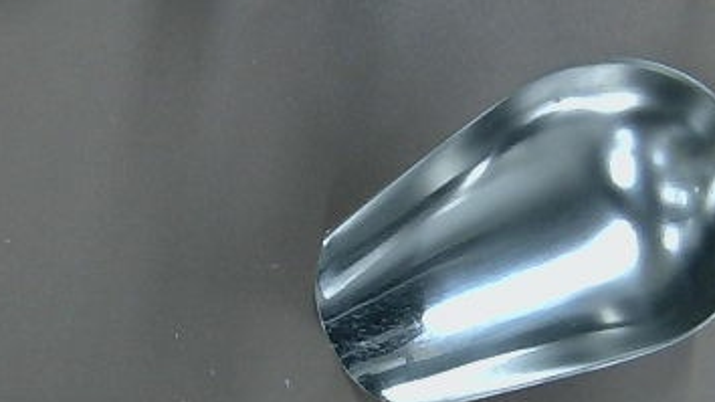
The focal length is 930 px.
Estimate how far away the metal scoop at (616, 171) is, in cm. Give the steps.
Real size ≈ 9.8 cm
Endpoints: (590, 67), (660, 348)
Apparent size = √((660 - 590)² + (348 - 67)²) = 290 px
Depth = focal length · real size / apparent size = 930 · 9.8 / 290 = 31.4 cm
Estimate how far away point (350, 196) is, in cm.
35.0
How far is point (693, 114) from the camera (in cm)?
30.9
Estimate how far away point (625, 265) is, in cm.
31.7
